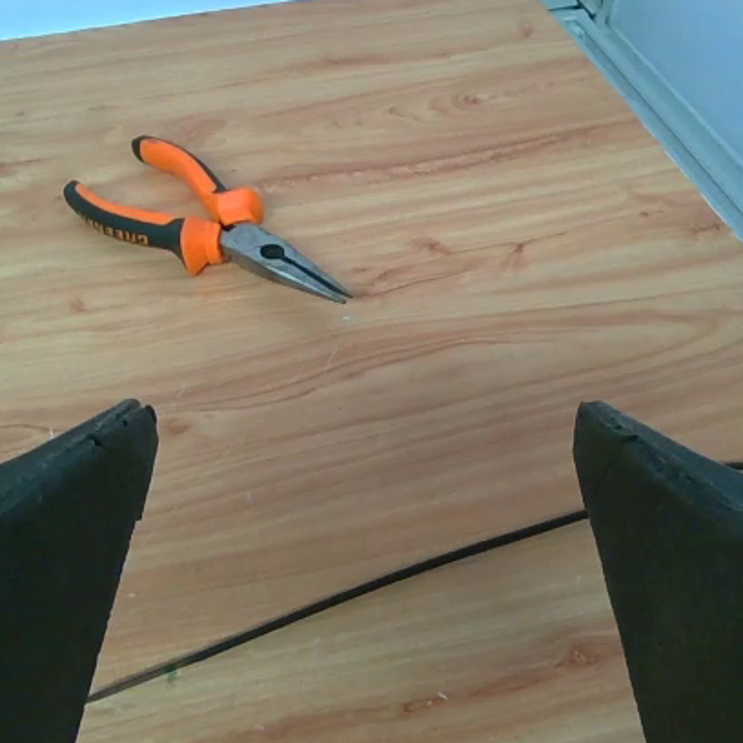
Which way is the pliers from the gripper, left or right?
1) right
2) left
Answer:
2
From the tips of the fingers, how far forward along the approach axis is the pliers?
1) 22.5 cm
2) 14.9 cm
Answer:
2
